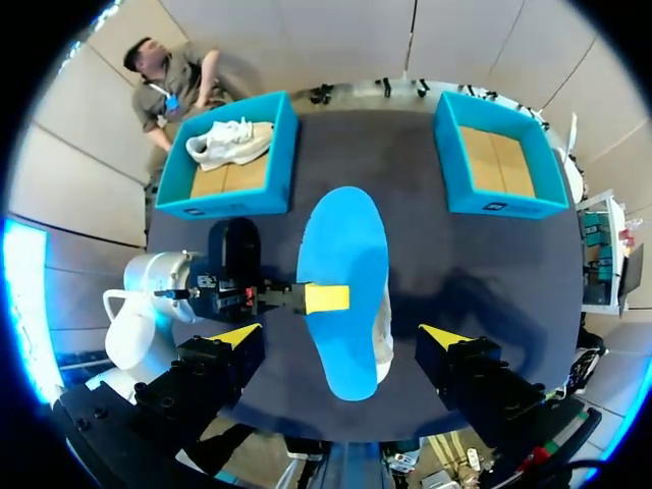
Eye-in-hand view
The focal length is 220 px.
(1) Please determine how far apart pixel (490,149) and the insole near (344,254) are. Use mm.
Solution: Roughly 637 mm
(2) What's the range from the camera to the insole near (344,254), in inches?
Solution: Roughly 8.0 in
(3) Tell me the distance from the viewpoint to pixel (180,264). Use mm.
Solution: Roughly 208 mm
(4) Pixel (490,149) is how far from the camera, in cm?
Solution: Roughly 49.6 cm
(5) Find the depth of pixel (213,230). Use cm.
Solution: Roughly 19.5 cm
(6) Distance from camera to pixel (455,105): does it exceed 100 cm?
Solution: Nope
